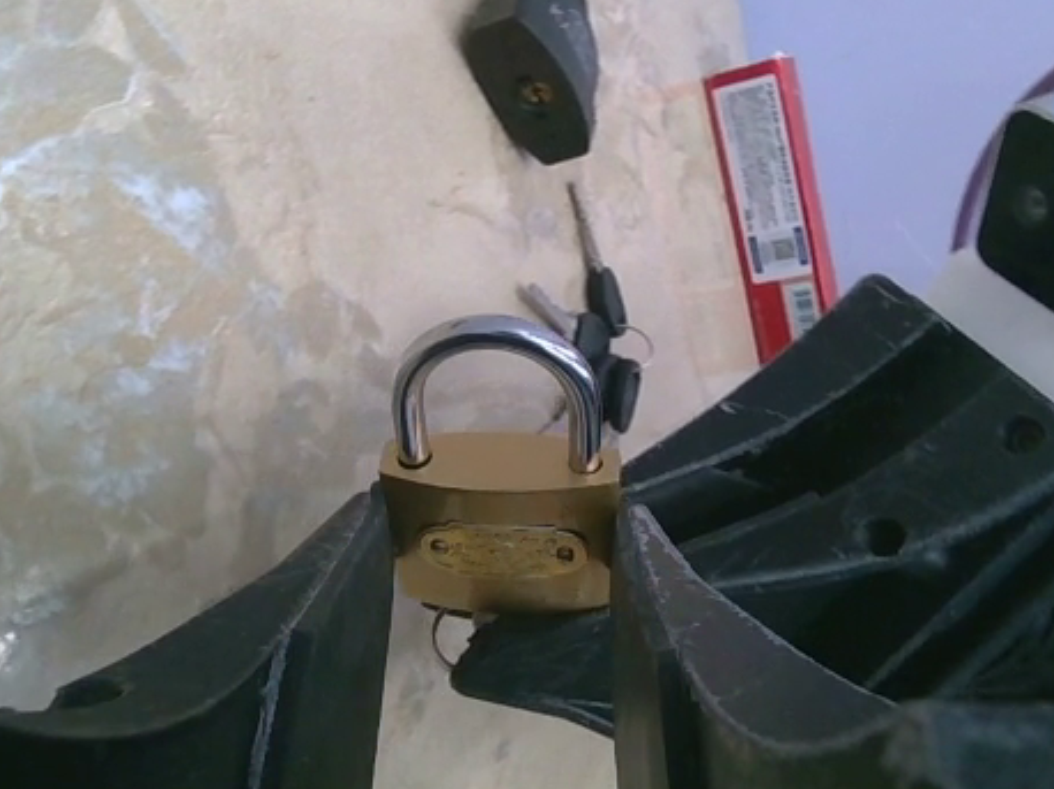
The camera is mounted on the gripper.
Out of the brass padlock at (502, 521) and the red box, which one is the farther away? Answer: the red box
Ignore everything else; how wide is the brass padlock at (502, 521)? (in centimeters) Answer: around 3.6 cm
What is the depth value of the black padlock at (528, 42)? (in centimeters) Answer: around 28.2 cm
